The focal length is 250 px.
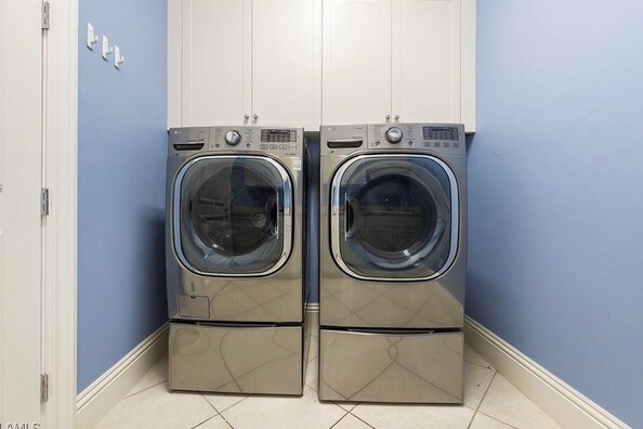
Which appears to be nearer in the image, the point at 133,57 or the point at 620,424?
the point at 620,424

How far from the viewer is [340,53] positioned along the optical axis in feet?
4.76

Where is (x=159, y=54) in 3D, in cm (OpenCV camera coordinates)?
(-87, -86, 130)

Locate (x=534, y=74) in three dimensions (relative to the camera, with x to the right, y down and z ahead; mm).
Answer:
(906, -603, 1113)

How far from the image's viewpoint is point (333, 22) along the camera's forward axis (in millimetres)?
1438

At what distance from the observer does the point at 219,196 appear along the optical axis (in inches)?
43.6

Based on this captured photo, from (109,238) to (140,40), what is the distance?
94 centimetres

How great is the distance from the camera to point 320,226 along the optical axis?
3.59 feet

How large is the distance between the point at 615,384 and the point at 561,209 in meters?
0.57

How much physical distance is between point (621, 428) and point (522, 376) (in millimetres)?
346

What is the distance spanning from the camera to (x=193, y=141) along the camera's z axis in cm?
109

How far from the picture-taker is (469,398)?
3.75 feet

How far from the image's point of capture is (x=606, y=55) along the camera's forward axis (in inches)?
33.4

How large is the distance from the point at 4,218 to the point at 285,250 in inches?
32.5

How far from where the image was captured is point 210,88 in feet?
4.60

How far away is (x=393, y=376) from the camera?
1.09m

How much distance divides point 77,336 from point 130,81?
1.04 meters

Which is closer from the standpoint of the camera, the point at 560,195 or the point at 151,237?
the point at 560,195

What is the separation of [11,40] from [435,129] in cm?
140

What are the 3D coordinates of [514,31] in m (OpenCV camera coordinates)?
(0.90, -0.86, 1.21)
